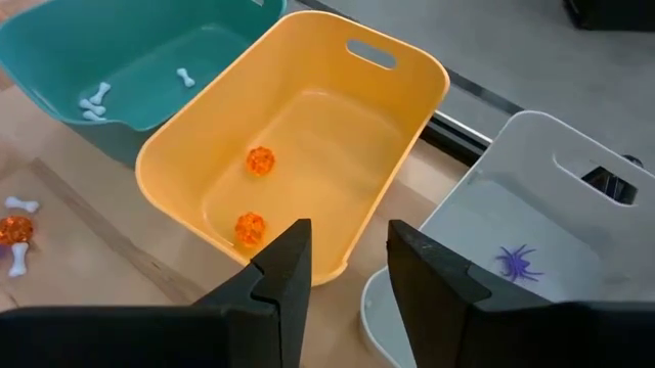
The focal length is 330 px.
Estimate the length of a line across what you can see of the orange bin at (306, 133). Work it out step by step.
Actual span ≈ 15.7 cm
Edge pixels: (207, 86), (386, 188)
Apparent span = sqrt((386 - 207)^2 + (188 - 86)^2) = 206 px
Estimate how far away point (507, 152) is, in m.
0.254
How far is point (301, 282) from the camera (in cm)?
7.9
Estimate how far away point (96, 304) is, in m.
0.231
